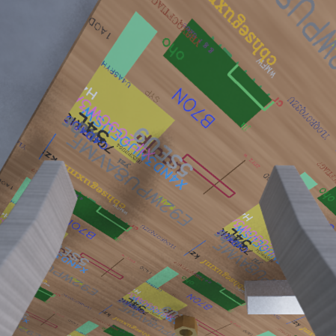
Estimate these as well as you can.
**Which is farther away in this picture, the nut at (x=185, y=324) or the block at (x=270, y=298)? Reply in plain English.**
Farther: the nut

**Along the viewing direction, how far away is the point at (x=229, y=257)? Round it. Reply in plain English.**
It's 10 in away.

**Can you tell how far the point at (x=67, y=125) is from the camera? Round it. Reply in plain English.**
The point at (x=67, y=125) sits about 8 in away.

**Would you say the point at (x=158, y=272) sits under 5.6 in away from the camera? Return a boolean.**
false

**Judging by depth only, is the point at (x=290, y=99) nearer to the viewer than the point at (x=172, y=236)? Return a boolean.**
true

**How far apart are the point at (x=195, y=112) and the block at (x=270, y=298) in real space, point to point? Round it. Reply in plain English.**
roughly 8 in

